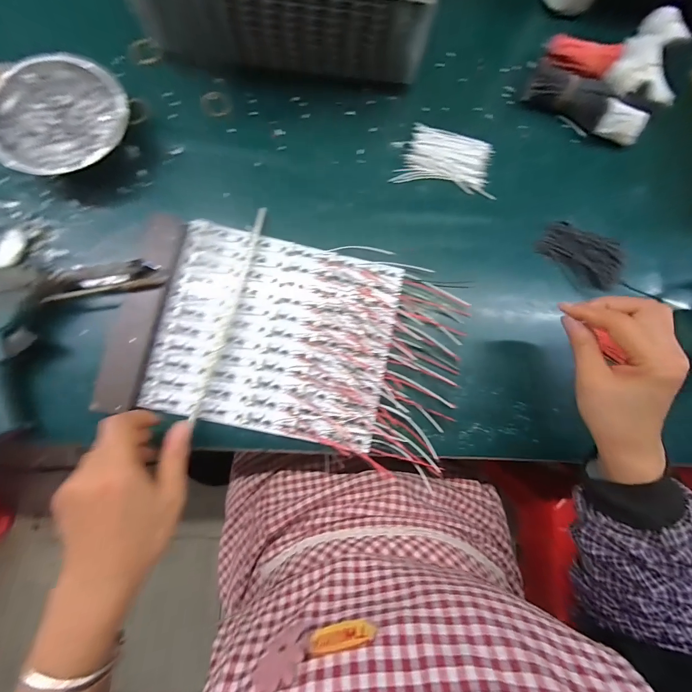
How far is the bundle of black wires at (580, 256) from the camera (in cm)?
38.0
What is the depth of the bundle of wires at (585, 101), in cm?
39.9
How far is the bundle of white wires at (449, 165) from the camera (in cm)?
38.7
